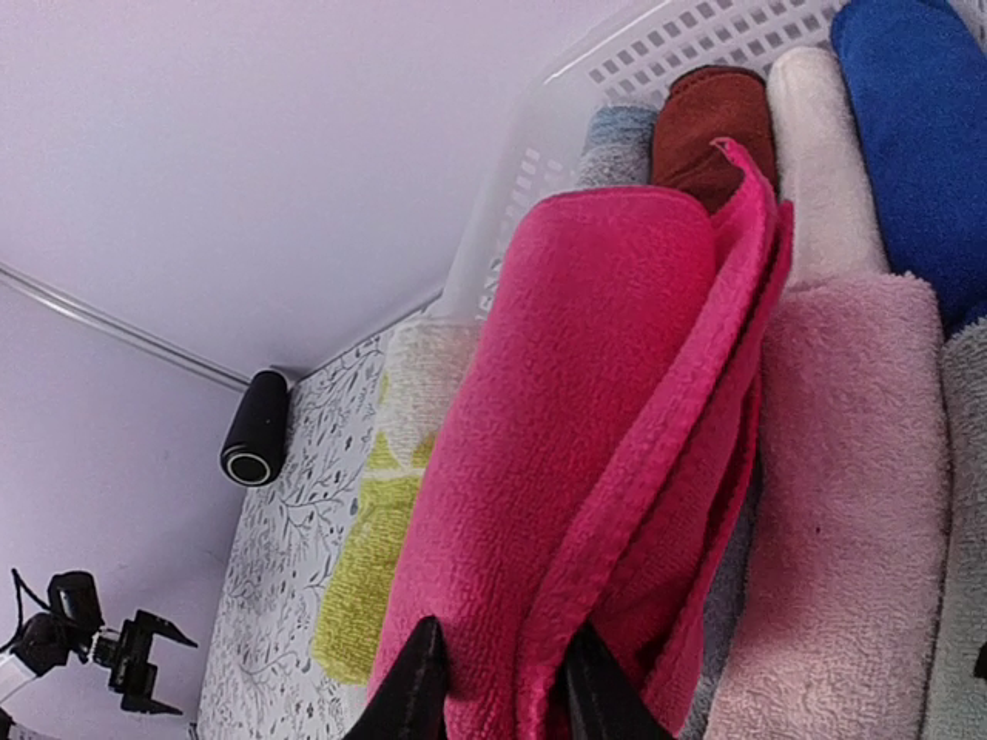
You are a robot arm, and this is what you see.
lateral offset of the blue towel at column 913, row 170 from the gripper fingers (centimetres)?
12.7 centimetres to the right
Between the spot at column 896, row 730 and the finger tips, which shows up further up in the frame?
the finger tips
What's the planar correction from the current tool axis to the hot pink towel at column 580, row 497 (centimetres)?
1.3 centimetres to the right and 3.1 centimetres up
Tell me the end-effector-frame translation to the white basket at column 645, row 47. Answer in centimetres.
7.5 centimetres to the right, 13.7 centimetres up and 20.9 centimetres forward
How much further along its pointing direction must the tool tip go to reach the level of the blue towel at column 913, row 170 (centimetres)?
~7.0 centimetres
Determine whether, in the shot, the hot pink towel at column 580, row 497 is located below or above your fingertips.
above
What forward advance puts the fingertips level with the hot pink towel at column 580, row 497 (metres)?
~0.006 metres
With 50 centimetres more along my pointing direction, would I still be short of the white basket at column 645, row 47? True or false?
false
